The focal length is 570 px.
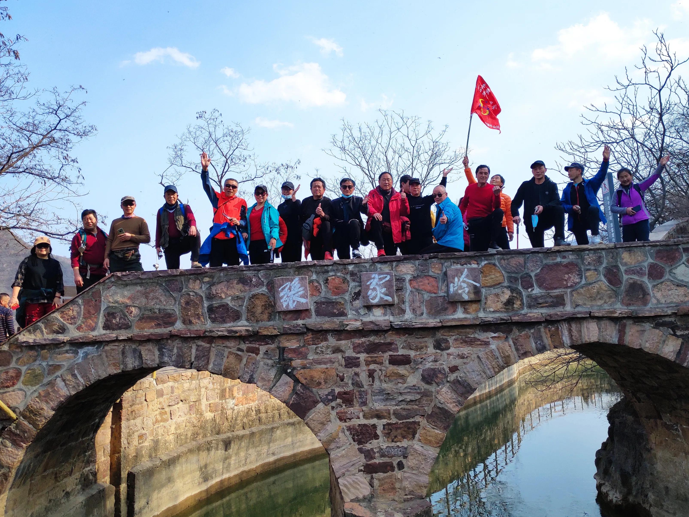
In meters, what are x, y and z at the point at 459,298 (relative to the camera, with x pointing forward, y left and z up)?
(5.85, -1.18, -0.41)

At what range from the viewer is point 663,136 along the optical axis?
1122cm

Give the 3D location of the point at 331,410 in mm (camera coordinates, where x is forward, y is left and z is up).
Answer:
(5865, 128, -1540)

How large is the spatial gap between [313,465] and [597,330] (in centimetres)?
956

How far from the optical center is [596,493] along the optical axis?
32.8ft

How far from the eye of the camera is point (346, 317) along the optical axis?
5.96m

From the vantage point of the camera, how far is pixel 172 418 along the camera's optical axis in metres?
10.2

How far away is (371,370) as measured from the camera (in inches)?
232

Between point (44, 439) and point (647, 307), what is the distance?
6.66m

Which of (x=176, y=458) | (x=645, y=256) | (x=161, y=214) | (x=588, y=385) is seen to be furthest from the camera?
(x=588, y=385)

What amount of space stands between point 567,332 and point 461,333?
106 centimetres

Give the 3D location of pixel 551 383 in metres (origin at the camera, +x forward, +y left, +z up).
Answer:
(10.73, -3.89, -2.35)

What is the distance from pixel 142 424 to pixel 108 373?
3.83 meters

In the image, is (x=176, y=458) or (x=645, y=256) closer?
(x=645, y=256)

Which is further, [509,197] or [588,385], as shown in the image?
[588,385]

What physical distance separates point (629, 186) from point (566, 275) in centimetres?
168

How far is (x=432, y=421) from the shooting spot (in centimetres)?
578

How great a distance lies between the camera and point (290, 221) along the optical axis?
23.0 feet

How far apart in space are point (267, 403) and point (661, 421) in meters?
8.12

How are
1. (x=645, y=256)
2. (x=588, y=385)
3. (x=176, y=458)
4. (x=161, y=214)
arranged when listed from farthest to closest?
1. (x=588, y=385)
2. (x=176, y=458)
3. (x=161, y=214)
4. (x=645, y=256)

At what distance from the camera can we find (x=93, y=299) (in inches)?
241

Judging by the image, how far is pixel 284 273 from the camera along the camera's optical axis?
602 cm
